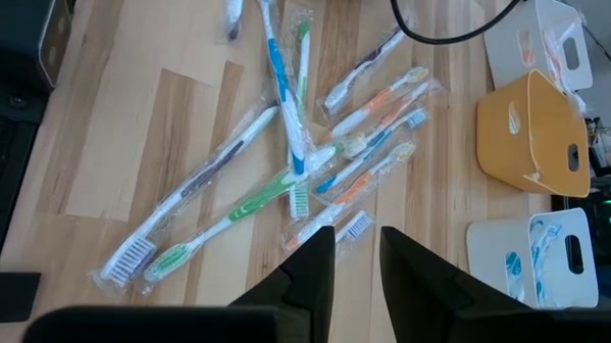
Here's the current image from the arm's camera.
Operator: Tell the distance of the fingers tips to the white toothbrush at <287, 94>. (Unit: centimetres)
Robot: 19.1 cm
Operator: Do I correct left or right to get aligned with the white bin at <500, 238>?
Robot: right
Operator: Along the gripper's pointing direction, how far is the fingertip plane from the white bin at <500, 238>, in centimetres?
Robot: 25.1 cm
